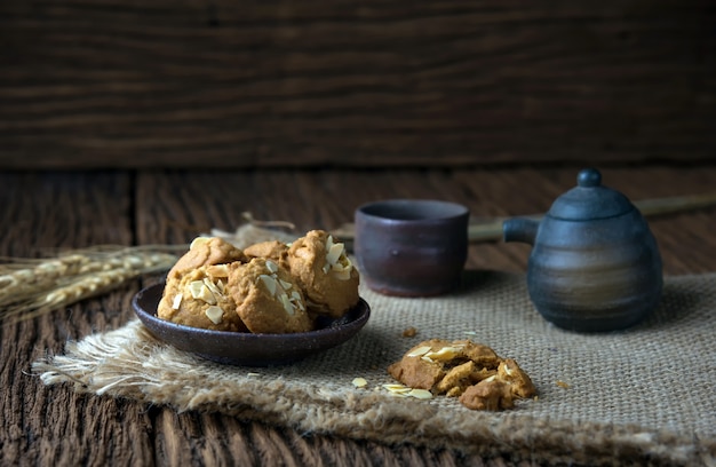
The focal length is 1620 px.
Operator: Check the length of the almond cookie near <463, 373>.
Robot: 7.0 centimeters end to end.
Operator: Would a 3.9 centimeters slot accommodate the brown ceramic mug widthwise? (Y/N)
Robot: N.
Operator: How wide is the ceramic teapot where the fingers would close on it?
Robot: Roughly 7.9 centimeters.
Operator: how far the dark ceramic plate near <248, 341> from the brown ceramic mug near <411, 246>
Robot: Straight line: 18.2 centimeters.
